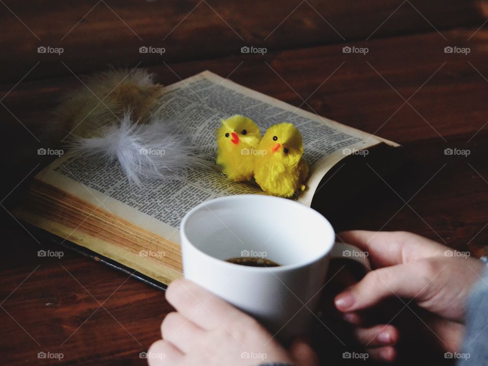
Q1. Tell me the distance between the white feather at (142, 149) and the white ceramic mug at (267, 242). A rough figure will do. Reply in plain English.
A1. 148 millimeters

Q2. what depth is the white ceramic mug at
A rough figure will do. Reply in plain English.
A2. 504 millimeters.

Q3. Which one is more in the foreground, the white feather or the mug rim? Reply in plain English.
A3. The mug rim is the nearer one.

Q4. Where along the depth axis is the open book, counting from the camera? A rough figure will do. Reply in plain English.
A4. It's roughly 578 millimeters from the lens.

